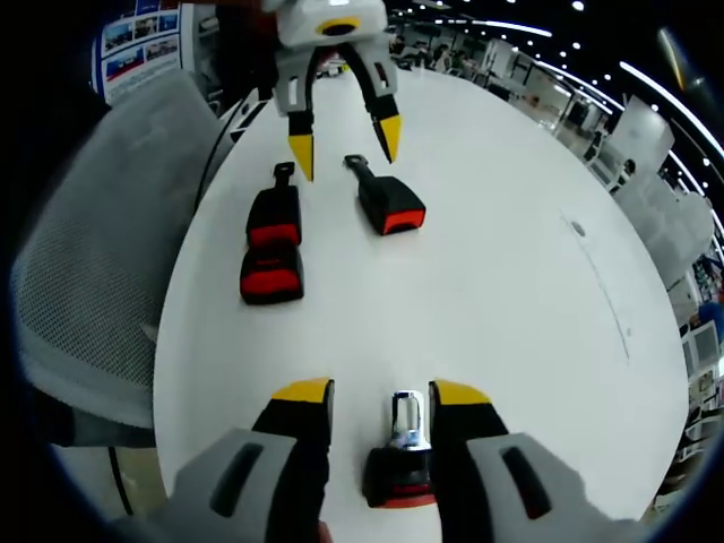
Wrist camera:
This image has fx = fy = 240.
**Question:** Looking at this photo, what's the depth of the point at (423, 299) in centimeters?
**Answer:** 20.3 cm.

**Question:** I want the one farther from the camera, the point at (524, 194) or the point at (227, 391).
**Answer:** The point at (524, 194).

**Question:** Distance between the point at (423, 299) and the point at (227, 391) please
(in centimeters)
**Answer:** 17.8 cm.

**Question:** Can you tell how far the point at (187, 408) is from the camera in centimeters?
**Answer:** 12.6 cm.

